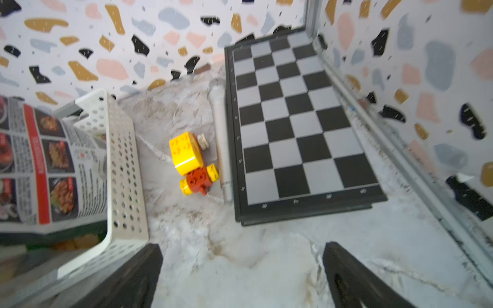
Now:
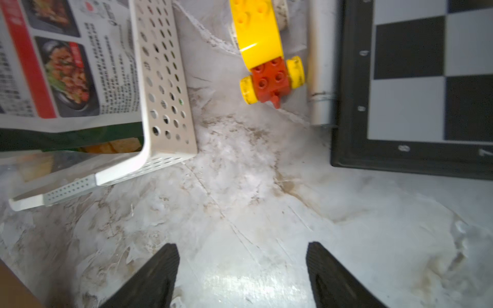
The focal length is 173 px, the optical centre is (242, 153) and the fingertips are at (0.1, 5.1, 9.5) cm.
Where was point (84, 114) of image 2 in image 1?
[67, 218]
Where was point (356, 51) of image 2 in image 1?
[236, 160]
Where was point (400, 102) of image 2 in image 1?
[259, 183]
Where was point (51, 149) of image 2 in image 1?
[33, 248]
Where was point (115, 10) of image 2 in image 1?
[97, 153]
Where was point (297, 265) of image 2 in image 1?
out of view
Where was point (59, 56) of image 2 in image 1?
[59, 186]
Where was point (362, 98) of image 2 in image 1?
[242, 183]
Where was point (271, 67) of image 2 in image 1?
[198, 171]
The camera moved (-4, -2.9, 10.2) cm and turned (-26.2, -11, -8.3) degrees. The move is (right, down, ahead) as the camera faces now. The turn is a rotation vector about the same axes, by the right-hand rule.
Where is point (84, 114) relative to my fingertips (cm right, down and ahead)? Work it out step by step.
In image 1: (67, 218)
Lens distortion: small
Corrected for the turn = (67, 218) rotated by (26.2, 11, 8.3) degrees = (126, 114)
Parallax in x = 126 - 84 = 42 px
Pixels from centre = 126 - 242 = -116 px
Depth = (focal length * move right - pixels from centre * move ahead) / parallax = (173 * (-4) - (-116) * 10.2) / 42 = (-692 - (-1183.2)) / 42 = 491.2 / 42 = 11.7 cm
Right of the camera = (x - centre x) * depth / focal length = (84 - 242) * 11.7 / 173 = -10.7 cm
Down from the camera = (y - centre y) * depth / focal length = (114 - 153) * 11.7 / 173 = -2.6 cm
Offset = (right, down, depth) - fingertips = (-10.7, -2.6, 11.7) - (0.1, 5.1, 9.5) = (-10.8, -7.7, 2.2) cm
Would the fingertips close on that exact spot? no
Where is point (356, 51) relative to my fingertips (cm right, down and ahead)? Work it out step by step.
In image 1: (236, 160)
Lens distortion: small
Corrected for the turn = (236, 160) rotated by (26.2, 11, 8.3) degrees = (276, 78)
Parallax in x = 276 - 356 = -80 px
Pixels from centre = 276 - 242 = 34 px
Depth = (focal length * move right - pixels from centre * move ahead) / parallax = (173 * (-4) - 34 * 10.2) / (-80) = (-692 - 346.8) / (-80) = -1038.8 / (-80) = 13.0 cm
Right of the camera: about 8.5 cm
Down from the camera: about -7.1 cm
Offset = (right, down, depth) - fingertips = (8.5, -7.1, 13.0) - (0.1, 5.1, 9.5) = (8.4, -12.2, 3.5) cm
Would the fingertips close on that exact spot? no
